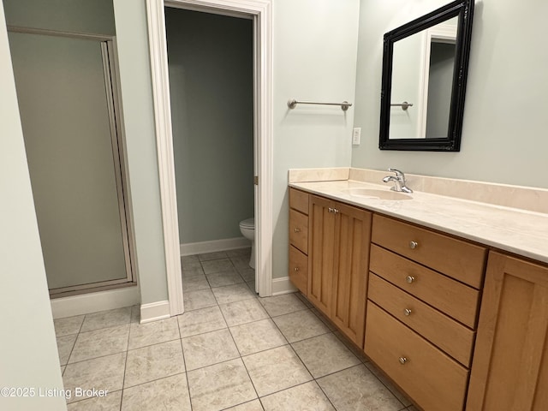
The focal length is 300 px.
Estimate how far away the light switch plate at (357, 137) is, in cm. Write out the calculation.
Edges: (357, 127), (355, 145)
Physical size ≈ 14.3 cm
Apparent size = √((357 - 355)² + (145 - 127)²) = 18 px
Depth = focal length × physical size / apparent size = 300 × 14.3 / 18 = 238.3 cm
